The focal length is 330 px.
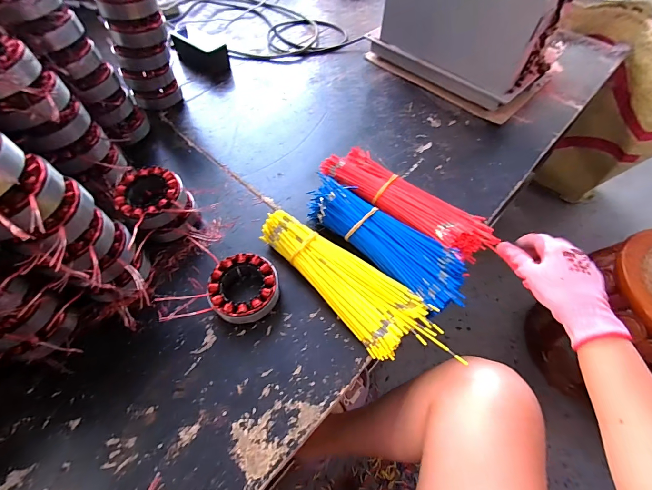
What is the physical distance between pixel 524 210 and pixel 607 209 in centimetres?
29.6

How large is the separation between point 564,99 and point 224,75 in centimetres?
72.0

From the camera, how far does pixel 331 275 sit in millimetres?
432

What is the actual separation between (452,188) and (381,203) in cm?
14.3

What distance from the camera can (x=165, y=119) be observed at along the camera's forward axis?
63.7 cm

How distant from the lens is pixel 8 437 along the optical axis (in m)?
0.37

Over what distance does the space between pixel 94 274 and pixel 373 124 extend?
52.1 centimetres

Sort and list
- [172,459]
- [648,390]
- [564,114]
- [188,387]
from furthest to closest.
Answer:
1. [564,114]
2. [188,387]
3. [172,459]
4. [648,390]

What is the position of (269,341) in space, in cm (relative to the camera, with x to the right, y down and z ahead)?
(-7.1, 12.2, 41.7)

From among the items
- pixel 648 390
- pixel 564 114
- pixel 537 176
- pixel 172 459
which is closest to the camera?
pixel 648 390

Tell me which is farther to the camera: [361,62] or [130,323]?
[361,62]

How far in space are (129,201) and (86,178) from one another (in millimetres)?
93

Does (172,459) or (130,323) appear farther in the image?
(130,323)

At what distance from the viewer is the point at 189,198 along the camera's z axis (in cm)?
48.8

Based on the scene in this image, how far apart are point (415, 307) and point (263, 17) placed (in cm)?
85.3

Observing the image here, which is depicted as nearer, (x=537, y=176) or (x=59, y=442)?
(x=59, y=442)

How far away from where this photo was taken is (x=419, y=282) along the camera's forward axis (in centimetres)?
42.9

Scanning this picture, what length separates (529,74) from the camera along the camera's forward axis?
0.64m

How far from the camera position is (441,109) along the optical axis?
66.9 centimetres

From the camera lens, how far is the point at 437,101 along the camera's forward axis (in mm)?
679

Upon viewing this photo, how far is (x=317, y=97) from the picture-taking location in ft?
2.25

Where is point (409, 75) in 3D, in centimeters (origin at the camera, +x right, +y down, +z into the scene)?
(18.2, -37.1, 72.9)

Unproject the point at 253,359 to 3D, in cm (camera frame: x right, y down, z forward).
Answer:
(-8.8, 13.9, 40.5)
